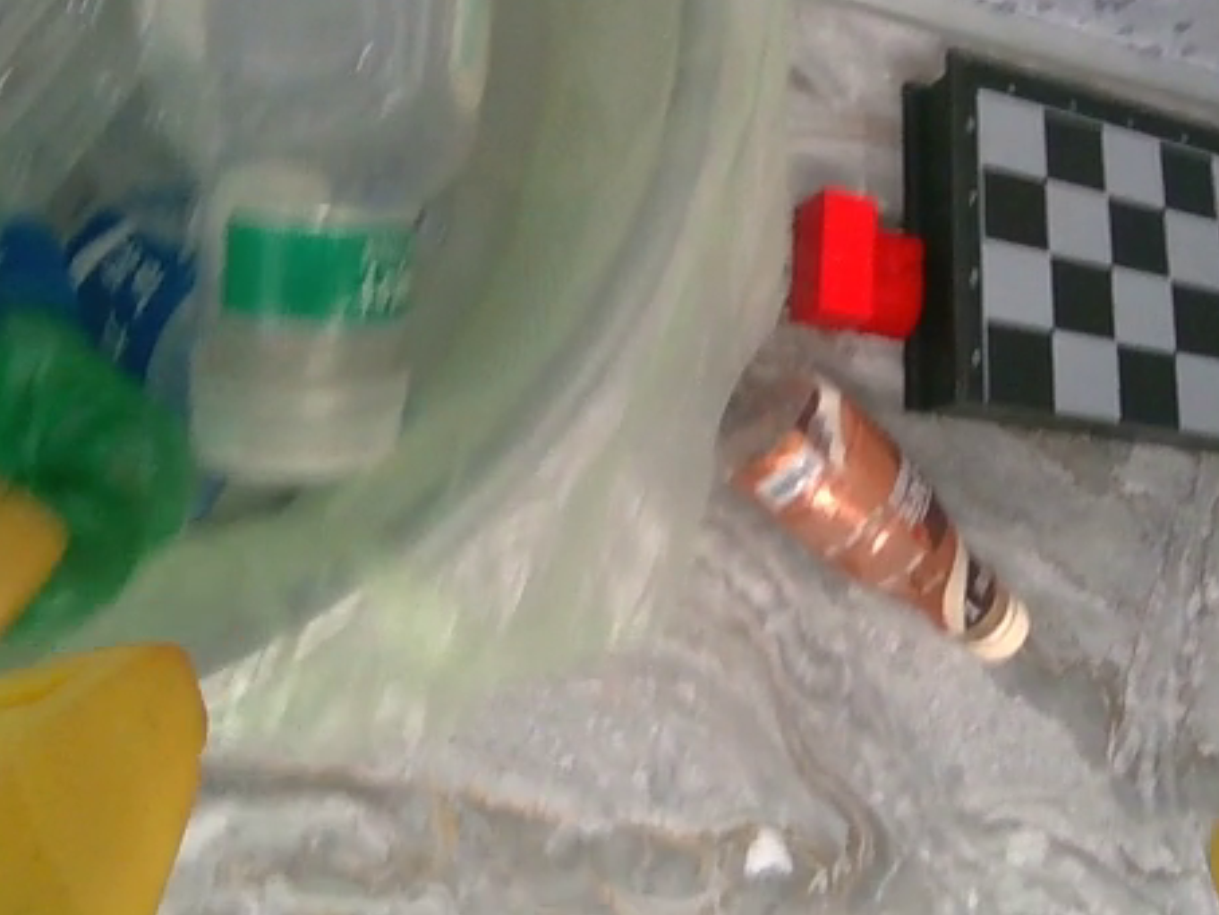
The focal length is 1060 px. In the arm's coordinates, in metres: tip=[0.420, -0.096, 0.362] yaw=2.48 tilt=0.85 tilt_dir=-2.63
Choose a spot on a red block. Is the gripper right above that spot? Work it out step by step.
Red block: at (852, 269)
Going straight down, the gripper lands at: (524, 681)
Offset right in the picture ≈ 0.200 m
Offset up in the picture ≈ 0.174 m
Picture right, in the arm's axes = (cos(yaw), sin(yaw)) = (cos(2.48), sin(2.48)) = (-0.789, 0.614)
Picture up, in the arm's axes = (-sin(yaw), cos(yaw)) = (-0.614, -0.789)
Move = offset right × picture right + offset up × picture up = 0.200 × (-0.789, 0.614) + 0.174 × (-0.614, -0.789) = (-0.265, -0.014) m
Target = tip + move = (0.420, -0.096) + (-0.265, -0.014) = (0.155, -0.110) m
Distance to move = √((-0.265)² + (-0.014)²) = 0.265 m
Lined up (within 0.02 m)? 0.265 ≥ 0.02, so no
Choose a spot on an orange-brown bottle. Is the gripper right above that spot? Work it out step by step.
Orange-brown bottle: at (798, 449)
Going straight down, the gripper lands at: (524, 681)
Offset right in the picture ≈ 0.156 m
Offset up in the picture ≈ 0.082 m
Picture right, in the arm's axes = (cos(yaw), sin(yaw)) = (cos(2.48), sin(2.48)) = (-0.789, 0.614)
Picture up, in the arm's axes = (-sin(yaw), cos(yaw)) = (-0.614, -0.789)
Move = offset right × picture right + offset up × picture up = 0.156 × (-0.789, 0.614) + 0.082 × (-0.614, -0.789) = (-0.173, 0.031) m
Target = tip + move = (0.420, -0.096) + (-0.173, 0.031) = (0.247, -0.065) m
Distance to move = √((-0.173)² + 0.031²) = 0.176 m
Lined up (within 0.02 m)? 0.176 ≥ 0.02, so no
